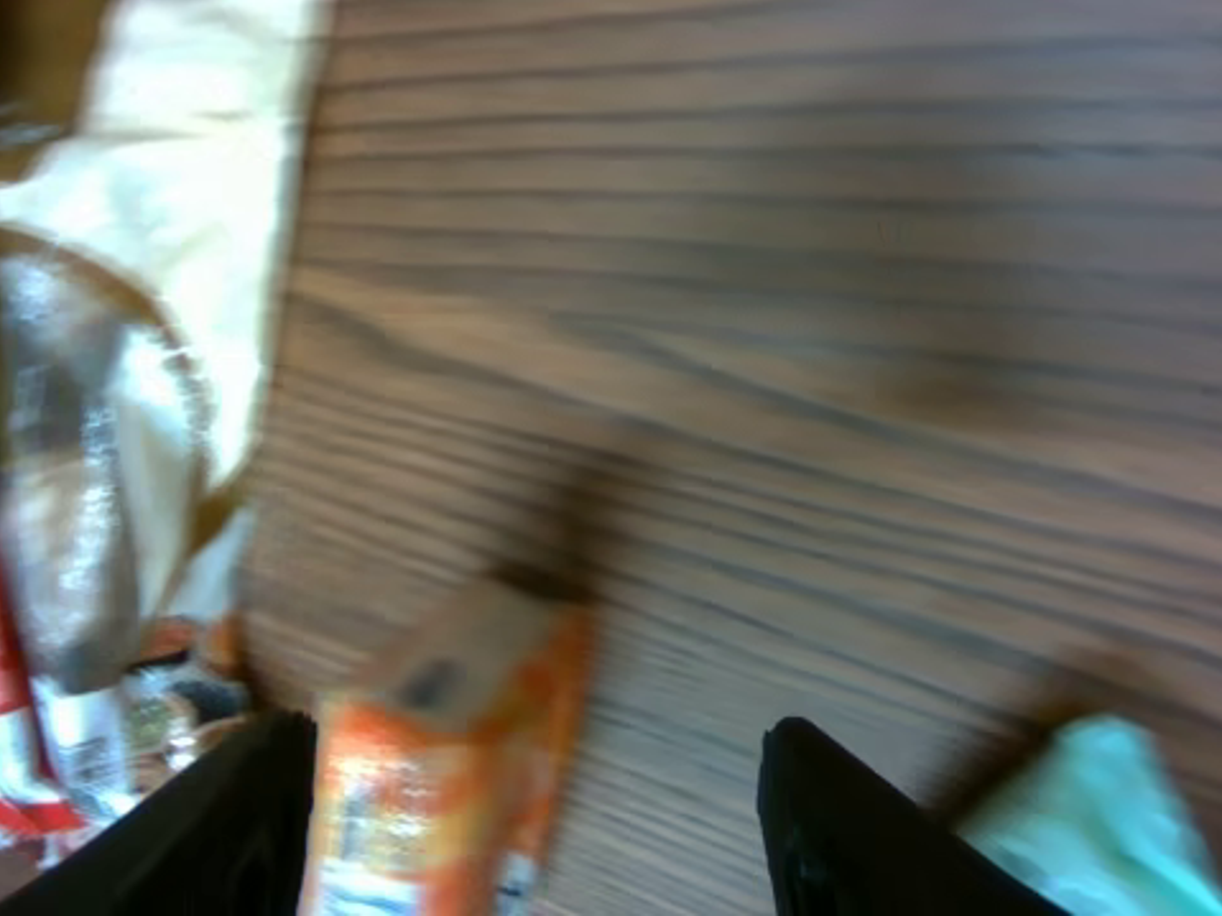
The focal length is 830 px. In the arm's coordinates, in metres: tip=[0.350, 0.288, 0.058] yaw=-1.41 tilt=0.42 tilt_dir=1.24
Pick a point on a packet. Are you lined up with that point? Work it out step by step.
Packet: at (450, 725)
Where the gripper would land: (670, 567)
Gap right in the picture ≈ -0.022 m
Gap up in the picture ≈ -0.012 m
Picture right, in the arm's axes = (cos(yaw), sin(yaw)) = (cos(-1.41), sin(-1.41)) = (0.160, -0.987)
Picture up, in the arm's axes = (-sin(yaw), cos(yaw)) = (0.987, 0.160)
Move = gap right * picture right + gap up * picture up = -0.022 * (0.160, -0.987) + (-0.012) * (0.987, 0.160) = (-0.015, 0.020) m
Target = tip + move = (0.350, 0.288) + (-0.015, 0.020) = (0.335, 0.308) m
Distance to move = sqrt((-0.015)^2 + 0.020^2) = 0.025 m
Lined up (within 0.02 m)? 0.025 >= 0.02, so no
